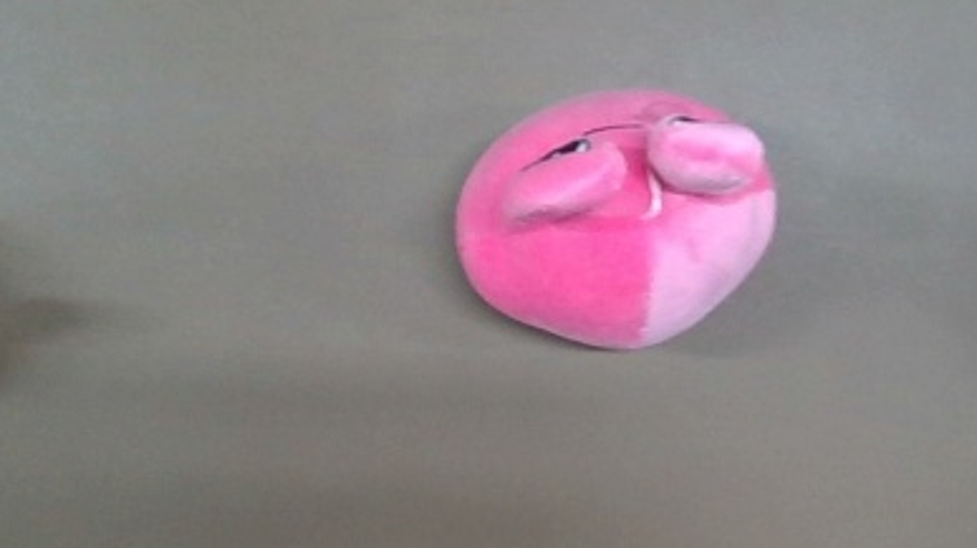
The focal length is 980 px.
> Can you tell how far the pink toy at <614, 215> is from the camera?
I'd say 511 millimeters.
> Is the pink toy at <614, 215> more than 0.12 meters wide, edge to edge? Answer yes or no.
yes
